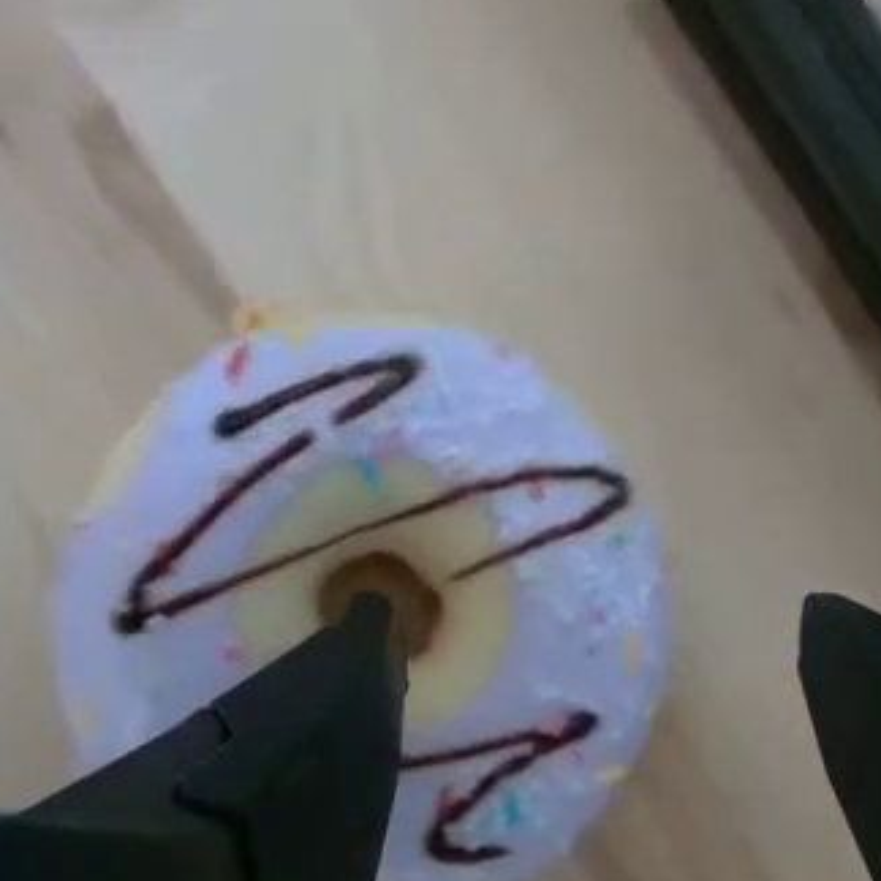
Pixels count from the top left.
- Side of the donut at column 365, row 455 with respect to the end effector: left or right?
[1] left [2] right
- [1] left
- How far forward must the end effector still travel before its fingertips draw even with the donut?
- 17 millimeters
